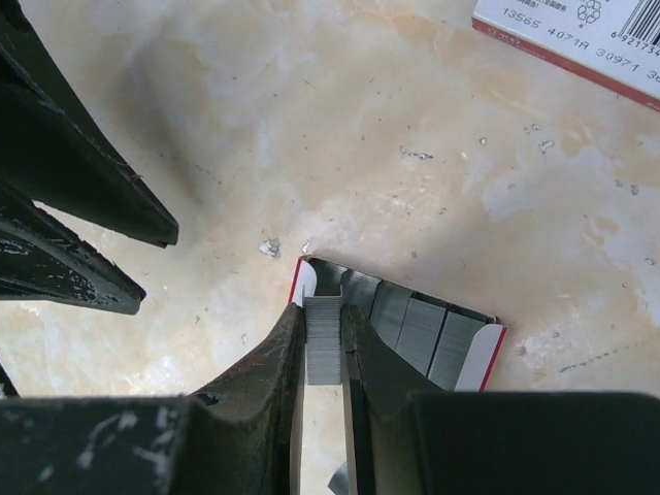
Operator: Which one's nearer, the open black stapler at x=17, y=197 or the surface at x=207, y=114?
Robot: open black stapler at x=17, y=197
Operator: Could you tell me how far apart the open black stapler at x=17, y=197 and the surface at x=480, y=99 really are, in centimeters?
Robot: 13.5
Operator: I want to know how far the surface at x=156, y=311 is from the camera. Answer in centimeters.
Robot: 19.3
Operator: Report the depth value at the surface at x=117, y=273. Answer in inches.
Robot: 5.4
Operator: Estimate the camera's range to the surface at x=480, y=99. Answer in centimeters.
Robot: 14.1
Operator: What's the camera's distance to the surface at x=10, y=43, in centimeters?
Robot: 12.3
